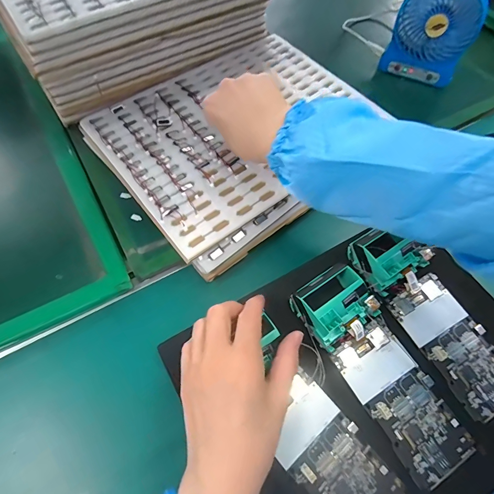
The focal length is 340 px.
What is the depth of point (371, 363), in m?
0.287
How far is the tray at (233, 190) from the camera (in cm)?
41.6
